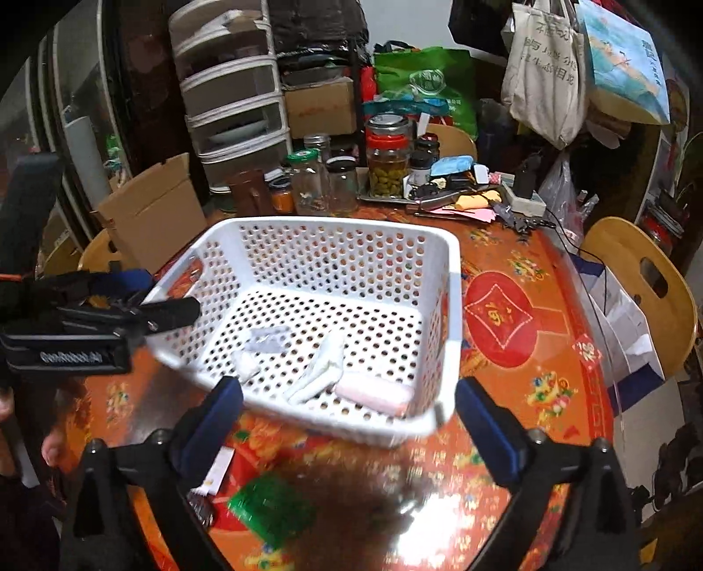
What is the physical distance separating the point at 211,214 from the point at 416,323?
23.98 inches

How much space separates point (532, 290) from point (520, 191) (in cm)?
29.1

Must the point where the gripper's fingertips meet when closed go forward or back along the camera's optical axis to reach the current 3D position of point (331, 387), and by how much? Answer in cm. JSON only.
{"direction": "forward", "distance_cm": 13.1}

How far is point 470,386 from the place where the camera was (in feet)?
0.330

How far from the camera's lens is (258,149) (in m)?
0.517

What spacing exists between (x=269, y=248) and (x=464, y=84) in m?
0.949

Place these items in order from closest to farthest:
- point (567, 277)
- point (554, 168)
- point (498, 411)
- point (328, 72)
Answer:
point (498, 411) < point (567, 277) < point (554, 168) < point (328, 72)

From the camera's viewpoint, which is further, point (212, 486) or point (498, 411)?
point (212, 486)

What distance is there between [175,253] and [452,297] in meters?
0.586

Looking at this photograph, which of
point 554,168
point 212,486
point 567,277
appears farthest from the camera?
point 554,168

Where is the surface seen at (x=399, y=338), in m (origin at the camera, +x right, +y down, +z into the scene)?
(0.061, 0.044, 0.316)

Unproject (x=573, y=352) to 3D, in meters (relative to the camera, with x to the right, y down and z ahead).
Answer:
(0.312, 0.070, 0.271)

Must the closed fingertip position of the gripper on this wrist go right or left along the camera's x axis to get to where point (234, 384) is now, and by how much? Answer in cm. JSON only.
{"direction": "left", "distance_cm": 4.9}

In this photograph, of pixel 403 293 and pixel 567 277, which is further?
pixel 567 277

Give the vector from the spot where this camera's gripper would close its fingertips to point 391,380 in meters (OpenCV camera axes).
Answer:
(0.042, 0.041, 0.126)

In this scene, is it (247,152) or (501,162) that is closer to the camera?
(247,152)

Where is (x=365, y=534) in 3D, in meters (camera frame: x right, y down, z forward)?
(0.016, 0.213, 0.179)

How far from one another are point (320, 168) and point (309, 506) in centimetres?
51.8

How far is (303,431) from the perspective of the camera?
10.14 inches

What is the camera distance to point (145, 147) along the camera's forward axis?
2.290 feet

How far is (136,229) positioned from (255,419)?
447 millimetres

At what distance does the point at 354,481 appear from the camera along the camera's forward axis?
0.218 meters

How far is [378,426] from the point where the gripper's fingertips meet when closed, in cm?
3.7

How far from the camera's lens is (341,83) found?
693 mm

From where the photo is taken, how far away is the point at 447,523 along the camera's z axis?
17.5cm

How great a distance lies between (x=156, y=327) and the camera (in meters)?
0.120

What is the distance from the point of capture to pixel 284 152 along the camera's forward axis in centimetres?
57.4
